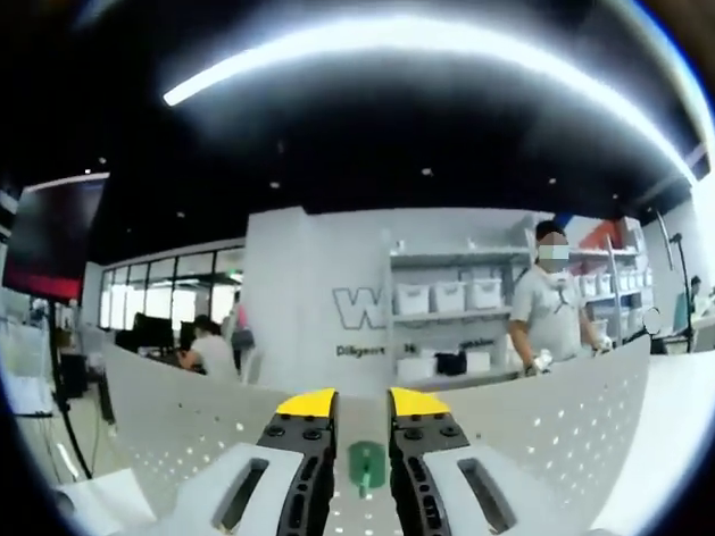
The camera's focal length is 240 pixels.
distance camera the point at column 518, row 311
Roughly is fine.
around 113 cm

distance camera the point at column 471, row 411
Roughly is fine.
around 13 cm

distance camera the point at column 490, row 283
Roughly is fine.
around 191 cm

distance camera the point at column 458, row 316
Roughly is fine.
around 189 cm

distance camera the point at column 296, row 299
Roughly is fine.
around 250 cm

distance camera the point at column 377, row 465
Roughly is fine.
around 13 cm

